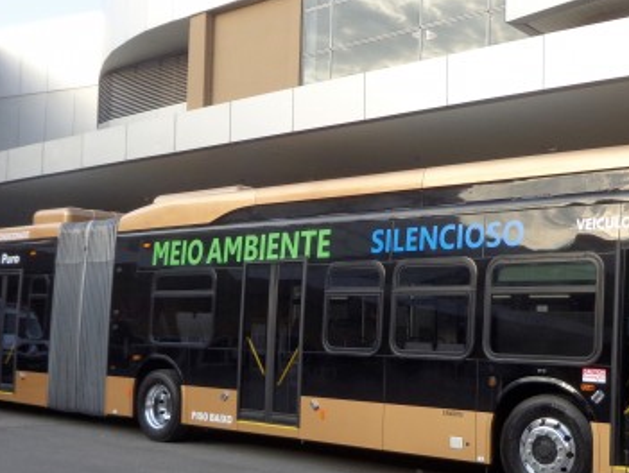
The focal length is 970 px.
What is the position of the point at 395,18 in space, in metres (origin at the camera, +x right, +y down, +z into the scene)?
(1.50, -4.01, 18.10)

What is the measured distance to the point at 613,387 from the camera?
8971 mm

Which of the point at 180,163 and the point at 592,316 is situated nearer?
the point at 592,316

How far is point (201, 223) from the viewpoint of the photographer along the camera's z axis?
1400cm

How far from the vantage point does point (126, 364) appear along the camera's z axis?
1489cm

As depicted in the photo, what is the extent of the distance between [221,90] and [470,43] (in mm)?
6568

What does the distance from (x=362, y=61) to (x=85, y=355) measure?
24.7ft

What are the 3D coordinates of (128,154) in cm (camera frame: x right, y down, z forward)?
(-378, -165, 2022)

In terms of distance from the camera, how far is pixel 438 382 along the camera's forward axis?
10482 millimetres

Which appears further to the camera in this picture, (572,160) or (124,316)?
(124,316)

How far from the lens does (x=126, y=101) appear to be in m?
26.9

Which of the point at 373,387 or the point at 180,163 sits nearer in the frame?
the point at 373,387

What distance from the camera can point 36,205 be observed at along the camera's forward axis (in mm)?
27537

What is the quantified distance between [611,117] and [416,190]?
15.2 feet

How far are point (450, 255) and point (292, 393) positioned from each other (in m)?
2.96

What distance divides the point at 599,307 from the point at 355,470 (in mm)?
4119

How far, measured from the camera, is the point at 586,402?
9178mm

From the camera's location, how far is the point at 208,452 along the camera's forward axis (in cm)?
1327

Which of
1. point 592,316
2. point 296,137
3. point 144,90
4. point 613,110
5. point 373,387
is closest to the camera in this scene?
point 592,316

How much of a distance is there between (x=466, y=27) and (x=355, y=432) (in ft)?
27.9

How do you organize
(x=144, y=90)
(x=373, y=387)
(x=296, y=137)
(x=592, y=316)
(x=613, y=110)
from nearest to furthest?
(x=592, y=316) → (x=373, y=387) → (x=613, y=110) → (x=296, y=137) → (x=144, y=90)

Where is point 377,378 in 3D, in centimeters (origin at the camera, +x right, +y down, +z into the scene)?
(72, 164, 1111)

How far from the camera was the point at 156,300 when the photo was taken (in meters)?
14.5
